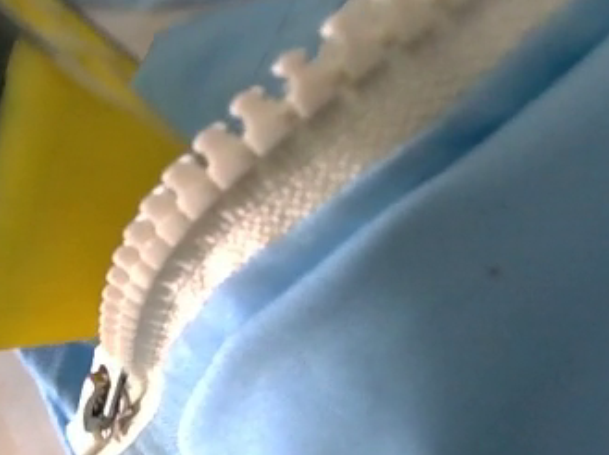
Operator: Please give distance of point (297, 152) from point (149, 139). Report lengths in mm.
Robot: 23 millimeters
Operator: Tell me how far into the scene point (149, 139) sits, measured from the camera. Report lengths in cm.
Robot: 7.7 centimeters
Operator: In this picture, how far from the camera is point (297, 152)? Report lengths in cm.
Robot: 6.1 centimeters
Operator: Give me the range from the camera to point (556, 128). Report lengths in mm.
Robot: 60 millimeters
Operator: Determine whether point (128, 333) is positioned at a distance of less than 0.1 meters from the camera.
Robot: yep
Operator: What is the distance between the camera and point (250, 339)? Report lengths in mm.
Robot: 61 millimeters
